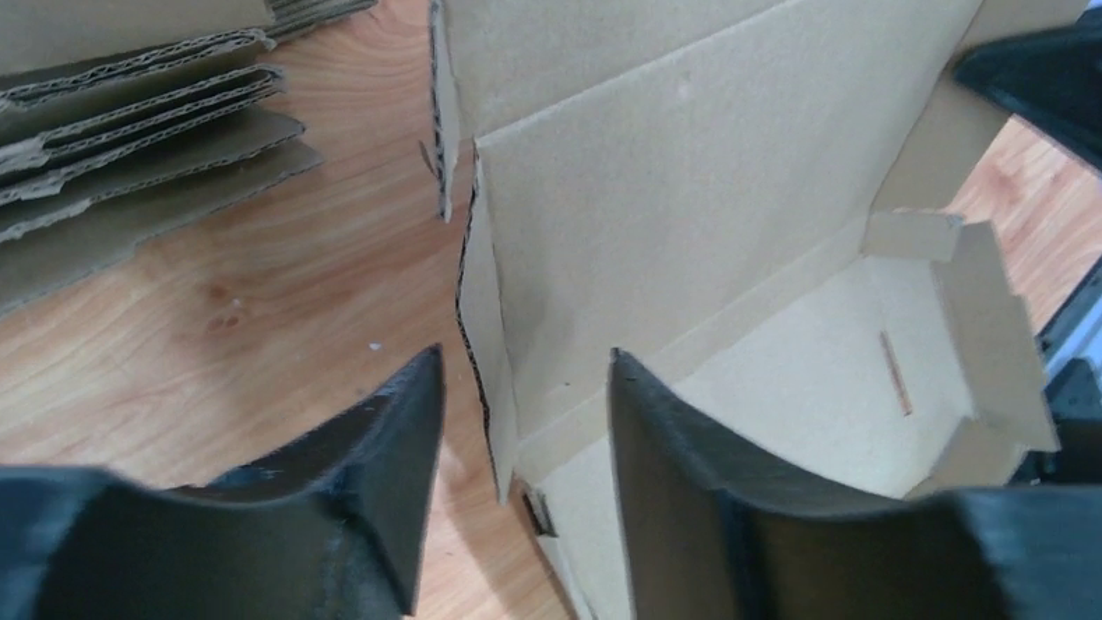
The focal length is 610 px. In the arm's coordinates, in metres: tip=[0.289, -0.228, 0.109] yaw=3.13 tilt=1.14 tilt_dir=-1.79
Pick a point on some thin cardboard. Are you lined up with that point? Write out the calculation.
Thin cardboard: at (34, 264)
Where the gripper would land if lowered straight down: (497, 366)
Offset right in the picture ≈ -0.111 m
Offset up in the picture ≈ 0.021 m
Picture right, in the arm's axes = (cos(yaw), sin(yaw)) = (cos(3.13), sin(3.13)) = (-1.000, 0.012)
Picture up, in the arm's axes = (-sin(yaw), cos(yaw)) = (-0.012, -1.000)
Move = offset right × picture right + offset up × picture up = -0.111 × (-1.000, 0.012) + 0.021 × (-0.012, -1.000) = (0.111, -0.022) m
Goal = tip + move = (0.289, -0.228) + (0.111, -0.022) = (0.400, -0.250) m
Length of the move = √(0.111² + (-0.022)²) = 0.113 m
Lined up (within 0.02 m)? 0.113 ≥ 0.02, so no
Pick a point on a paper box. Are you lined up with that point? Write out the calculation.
Paper box: at (707, 104)
Where the gripper would land if lowered straight down: (497, 366)
Offset right in the picture ≈ 0.031 m
Offset up in the picture ≈ 0.060 m
Picture right, in the arm's axes = (cos(yaw), sin(yaw)) = (cos(3.13), sin(3.13)) = (-1.000, 0.012)
Picture up, in the arm's axes = (-sin(yaw), cos(yaw)) = (-0.012, -1.000)
Move = offset right × picture right + offset up × picture up = 0.031 × (-1.000, 0.012) + 0.060 × (-0.012, -1.000) = (-0.032, -0.060) m
Goal = tip + move = (0.289, -0.228) + (-0.032, -0.060) = (0.257, -0.288) m
Length of the move = √((-0.032)² + (-0.060)²) = 0.068 m
Lined up (within 0.02 m)? 0.068 ≥ 0.02, so no
